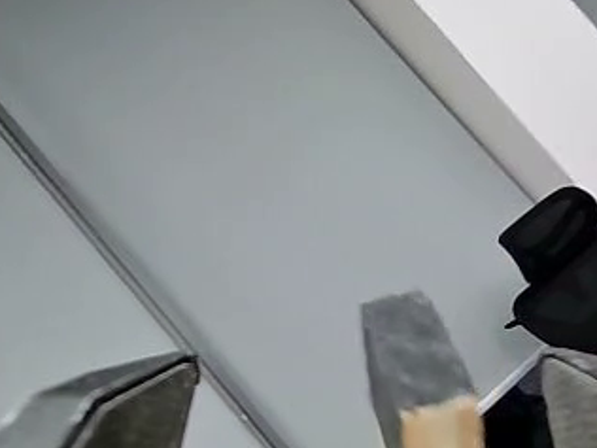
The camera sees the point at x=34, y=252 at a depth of 5.1 ft.
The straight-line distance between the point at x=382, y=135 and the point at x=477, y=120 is 1.0 ft.
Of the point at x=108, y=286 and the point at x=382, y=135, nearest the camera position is the point at x=108, y=286.
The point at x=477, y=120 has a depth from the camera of 5.9 ft.
